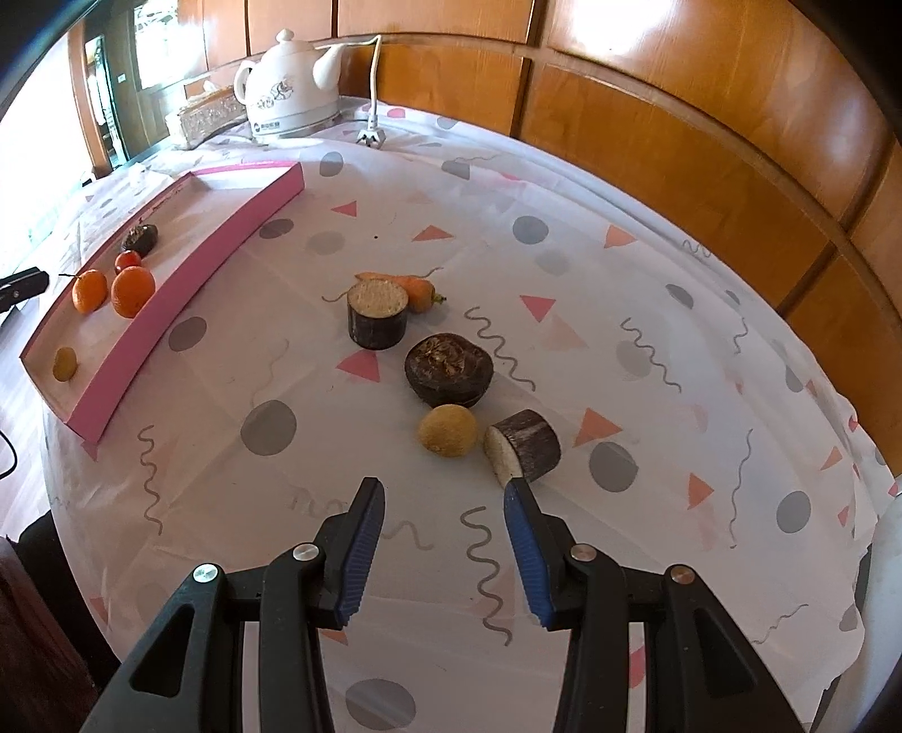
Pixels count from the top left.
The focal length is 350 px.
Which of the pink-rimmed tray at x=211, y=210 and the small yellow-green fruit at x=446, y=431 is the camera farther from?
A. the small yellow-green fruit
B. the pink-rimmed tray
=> B
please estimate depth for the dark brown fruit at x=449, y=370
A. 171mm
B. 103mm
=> A
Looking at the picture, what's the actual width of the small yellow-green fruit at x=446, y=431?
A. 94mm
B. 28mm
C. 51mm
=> B
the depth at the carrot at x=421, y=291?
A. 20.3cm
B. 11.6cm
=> A
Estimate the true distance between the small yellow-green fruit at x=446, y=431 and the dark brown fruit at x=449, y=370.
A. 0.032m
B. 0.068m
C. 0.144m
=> A
